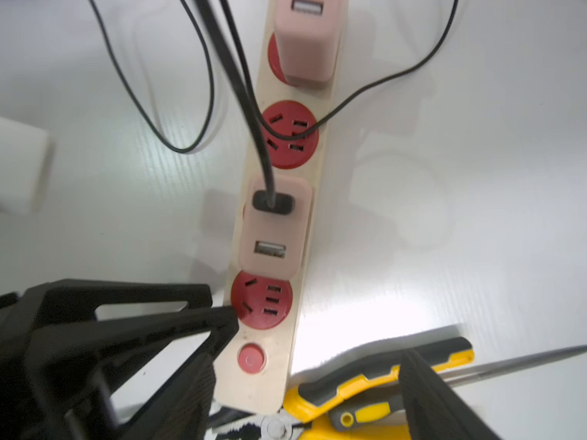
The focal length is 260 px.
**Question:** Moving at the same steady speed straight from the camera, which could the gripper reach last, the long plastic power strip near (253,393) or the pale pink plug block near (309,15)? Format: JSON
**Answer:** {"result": "the long plastic power strip"}

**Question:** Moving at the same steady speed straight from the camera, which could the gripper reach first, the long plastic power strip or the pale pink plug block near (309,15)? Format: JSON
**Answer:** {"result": "the pale pink plug block"}

